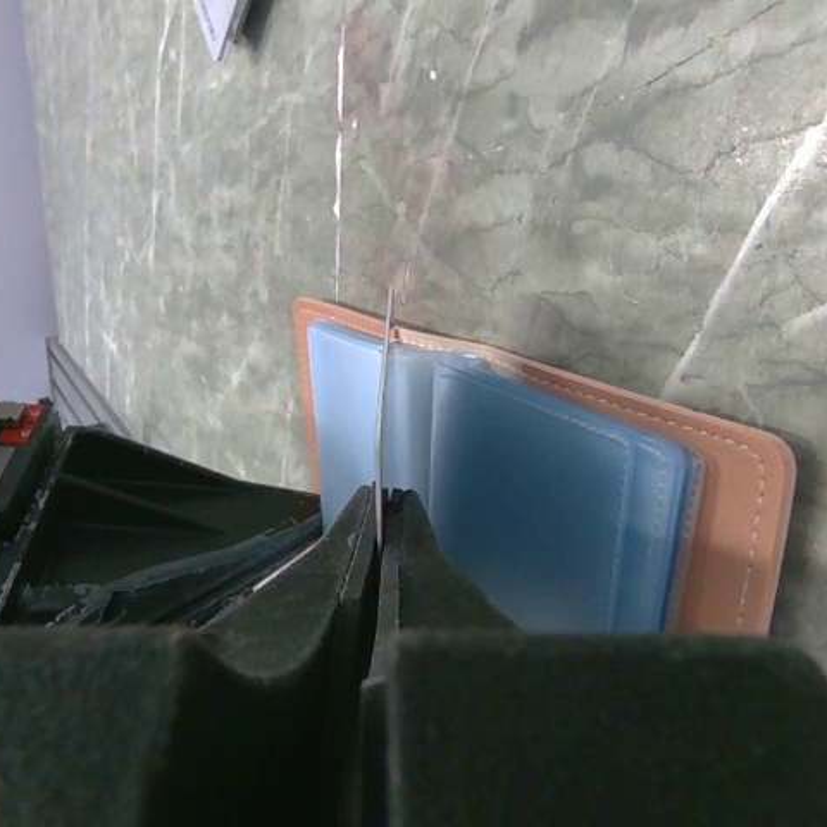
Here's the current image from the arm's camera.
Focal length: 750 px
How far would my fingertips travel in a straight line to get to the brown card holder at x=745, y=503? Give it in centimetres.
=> Around 6.6 centimetres.
